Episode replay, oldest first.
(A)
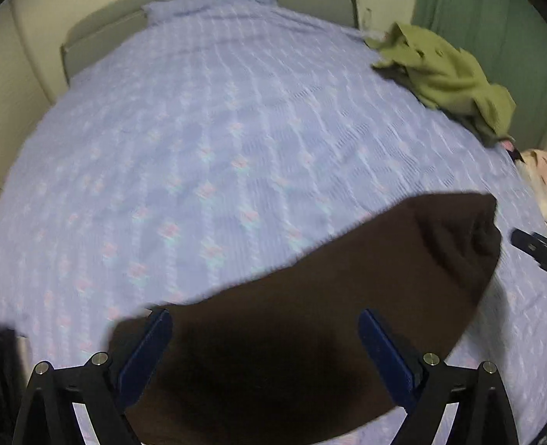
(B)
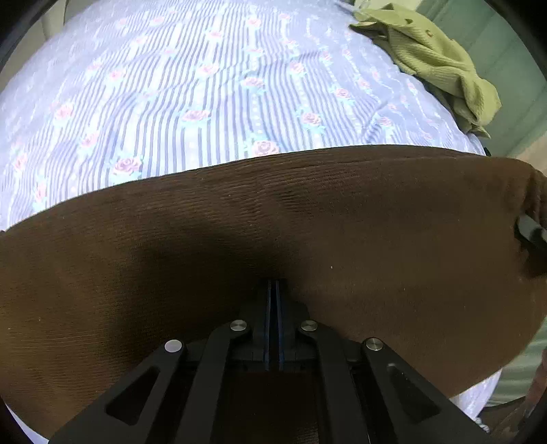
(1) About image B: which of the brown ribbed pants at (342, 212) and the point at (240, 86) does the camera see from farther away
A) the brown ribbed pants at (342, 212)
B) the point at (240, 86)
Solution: B
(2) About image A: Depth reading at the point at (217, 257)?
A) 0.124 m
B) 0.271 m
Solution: B
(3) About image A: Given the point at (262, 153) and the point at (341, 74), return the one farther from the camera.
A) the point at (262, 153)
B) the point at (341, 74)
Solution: B
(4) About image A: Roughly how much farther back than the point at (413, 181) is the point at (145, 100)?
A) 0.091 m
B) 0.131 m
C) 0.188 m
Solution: B
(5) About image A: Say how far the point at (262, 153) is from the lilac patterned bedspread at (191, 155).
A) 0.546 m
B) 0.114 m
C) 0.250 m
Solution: B
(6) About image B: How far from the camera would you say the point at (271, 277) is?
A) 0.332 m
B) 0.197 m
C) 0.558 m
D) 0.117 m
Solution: D
